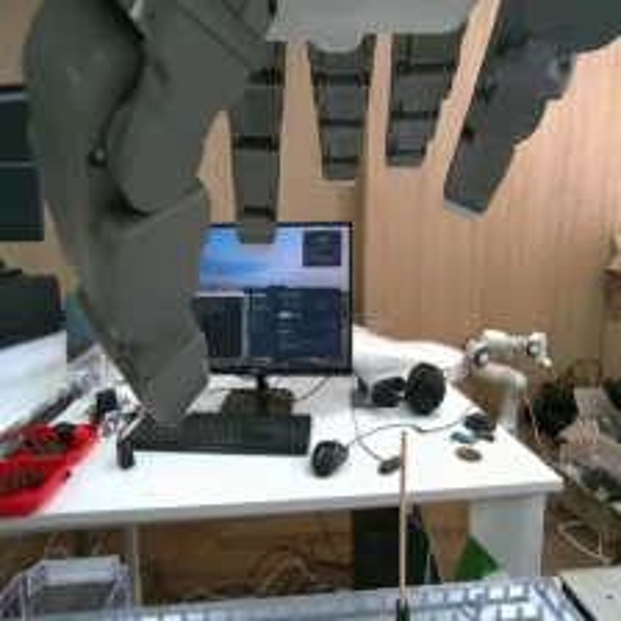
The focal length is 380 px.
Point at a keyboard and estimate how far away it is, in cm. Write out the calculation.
Position in the image: (200, 431)
Endpoints: (131, 435), (309, 435)
Size in the image = 309 - 131 = 178 px
Physical size ≈ 43.0 cm
Depth = focal length × physical size / size in the image = 380 × 43.0 / 178 = 91.8 cm
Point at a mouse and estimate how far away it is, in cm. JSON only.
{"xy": [328, 456], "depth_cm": 79.7}
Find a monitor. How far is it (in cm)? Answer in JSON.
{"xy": [20, 198], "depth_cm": 106.3}
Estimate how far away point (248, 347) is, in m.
1.078
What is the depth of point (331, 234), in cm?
107.4
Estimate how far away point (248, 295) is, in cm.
108.2
